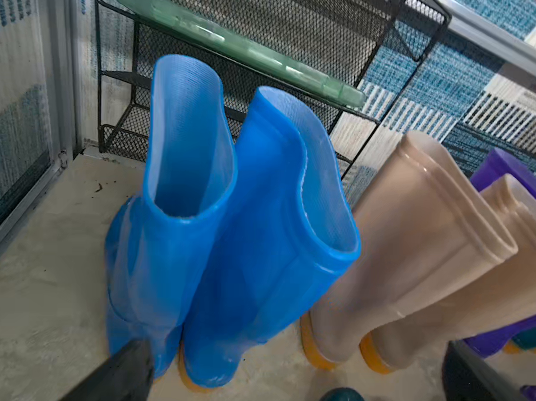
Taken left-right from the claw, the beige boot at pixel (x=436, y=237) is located 12.1 cm right.
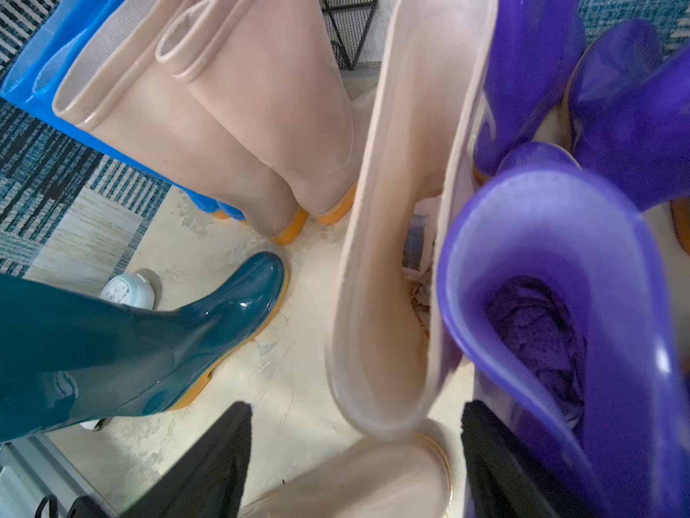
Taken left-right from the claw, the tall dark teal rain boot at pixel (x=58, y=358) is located 24.7 cm left.
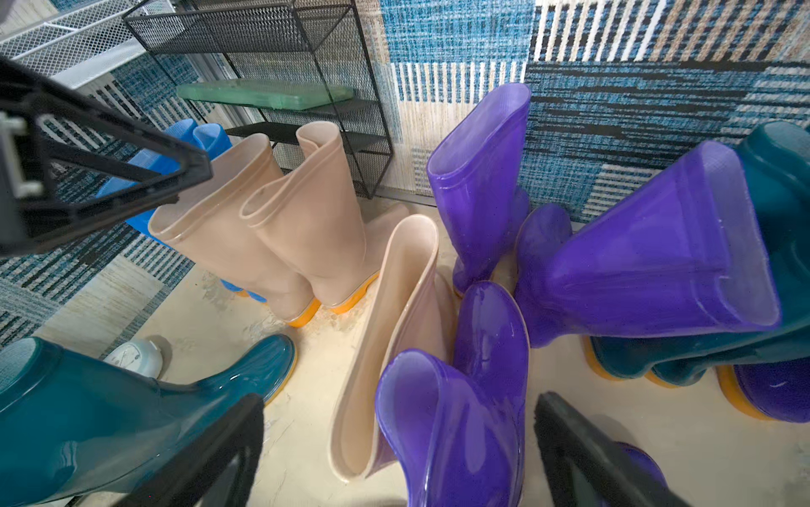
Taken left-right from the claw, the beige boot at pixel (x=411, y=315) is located 0.7 cm right.
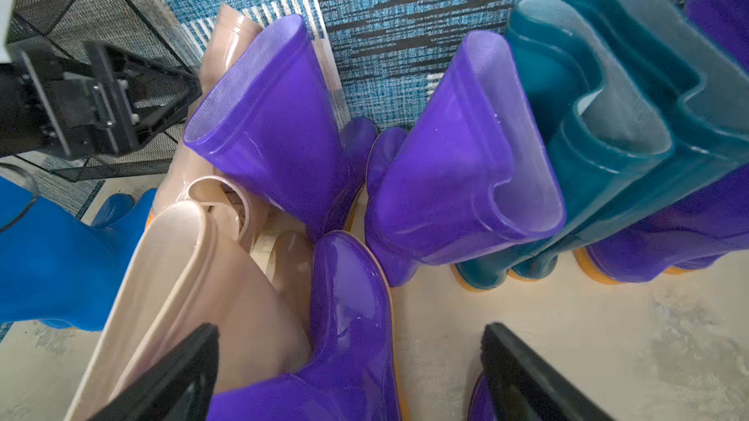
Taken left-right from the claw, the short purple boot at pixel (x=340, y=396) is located 0.9 cm left.
